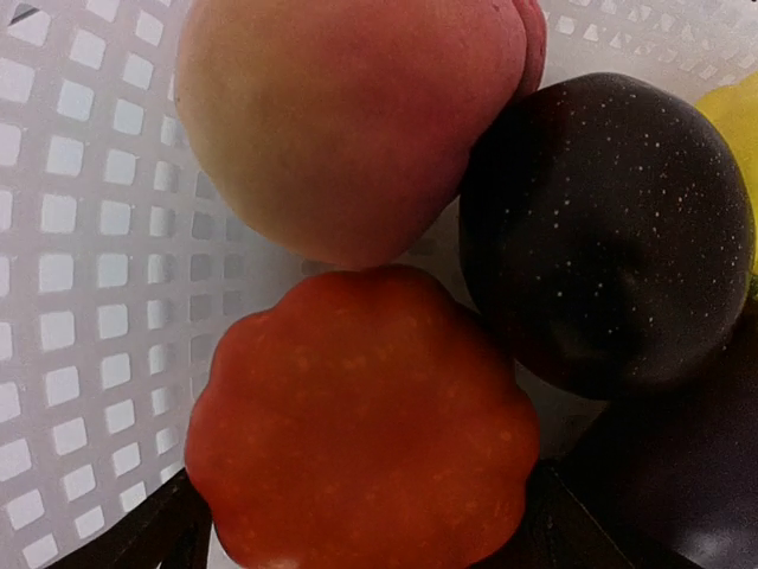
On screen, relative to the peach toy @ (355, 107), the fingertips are lower.
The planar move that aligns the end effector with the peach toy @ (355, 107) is 0.2 cm left and 8.7 cm up.
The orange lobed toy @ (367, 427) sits 2.2 cm from the gripper's fingertips.
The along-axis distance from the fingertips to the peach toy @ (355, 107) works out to 0.5 cm.
